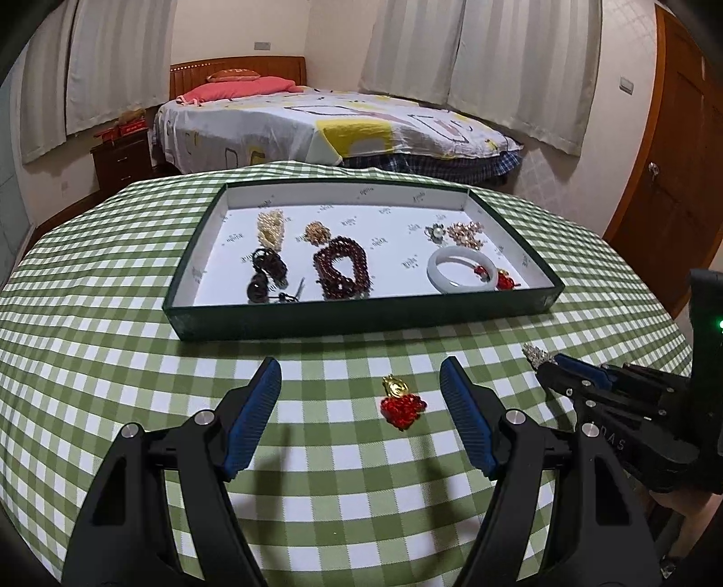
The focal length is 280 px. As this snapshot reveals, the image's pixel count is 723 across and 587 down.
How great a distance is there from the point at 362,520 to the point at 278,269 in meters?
0.189

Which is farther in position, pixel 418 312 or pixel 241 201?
pixel 241 201

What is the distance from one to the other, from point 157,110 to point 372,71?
5.631 feet

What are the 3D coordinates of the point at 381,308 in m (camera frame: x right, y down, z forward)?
(0.013, 0.010, 0.177)

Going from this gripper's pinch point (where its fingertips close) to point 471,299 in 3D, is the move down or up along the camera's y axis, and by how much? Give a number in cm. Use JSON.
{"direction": "up", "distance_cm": 2.9}

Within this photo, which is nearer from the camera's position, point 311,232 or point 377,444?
point 377,444

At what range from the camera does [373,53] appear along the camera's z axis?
1549 millimetres

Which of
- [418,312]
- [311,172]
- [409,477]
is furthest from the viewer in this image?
[311,172]

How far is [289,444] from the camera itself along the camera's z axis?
0.431 feet

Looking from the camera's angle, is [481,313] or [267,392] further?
[481,313]

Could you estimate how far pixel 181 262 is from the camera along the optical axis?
0.178 metres

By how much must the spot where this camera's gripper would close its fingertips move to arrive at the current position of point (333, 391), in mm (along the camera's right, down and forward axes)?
(-17, 25, 30)

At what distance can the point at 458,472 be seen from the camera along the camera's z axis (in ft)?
0.414

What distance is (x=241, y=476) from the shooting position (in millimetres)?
113

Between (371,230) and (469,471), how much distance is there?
24.8 centimetres

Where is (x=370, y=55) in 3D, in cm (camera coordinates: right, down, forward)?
(6.9, -182.1, 157.3)

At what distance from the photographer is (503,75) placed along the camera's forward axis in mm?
1080

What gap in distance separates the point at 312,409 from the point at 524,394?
0.148m

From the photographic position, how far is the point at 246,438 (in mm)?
75

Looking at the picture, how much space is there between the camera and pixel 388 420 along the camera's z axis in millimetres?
149

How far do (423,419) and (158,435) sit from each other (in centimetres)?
13.9

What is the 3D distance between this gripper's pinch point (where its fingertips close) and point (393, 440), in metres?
0.053

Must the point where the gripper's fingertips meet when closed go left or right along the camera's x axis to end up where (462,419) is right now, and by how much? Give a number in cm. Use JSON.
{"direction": "right", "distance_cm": 3.7}

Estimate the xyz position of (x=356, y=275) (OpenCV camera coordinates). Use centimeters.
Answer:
(-0.4, -1.4, 22.9)

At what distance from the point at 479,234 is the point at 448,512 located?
0.312 meters

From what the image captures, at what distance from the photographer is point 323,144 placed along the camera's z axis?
494 millimetres

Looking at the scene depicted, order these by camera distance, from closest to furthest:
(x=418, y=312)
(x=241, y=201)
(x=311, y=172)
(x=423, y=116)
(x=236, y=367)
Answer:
(x=236, y=367) < (x=418, y=312) < (x=241, y=201) < (x=311, y=172) < (x=423, y=116)
